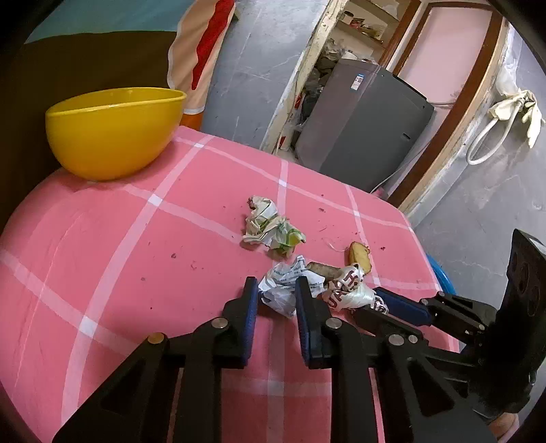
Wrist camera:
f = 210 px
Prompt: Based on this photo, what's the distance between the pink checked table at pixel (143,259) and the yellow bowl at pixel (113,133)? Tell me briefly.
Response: My estimate is 8.4cm.

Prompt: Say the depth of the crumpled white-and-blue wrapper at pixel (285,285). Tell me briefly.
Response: 12.8cm or so.

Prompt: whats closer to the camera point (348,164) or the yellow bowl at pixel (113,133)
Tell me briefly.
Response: The yellow bowl at pixel (113,133) is in front.

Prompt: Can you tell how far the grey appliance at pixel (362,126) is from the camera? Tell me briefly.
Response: That's 90.2cm.

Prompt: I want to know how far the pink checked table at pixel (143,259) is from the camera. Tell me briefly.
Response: Estimated at 10.8cm.

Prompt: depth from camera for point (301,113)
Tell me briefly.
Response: Looks like 136.8cm.

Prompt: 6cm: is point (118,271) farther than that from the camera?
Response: yes

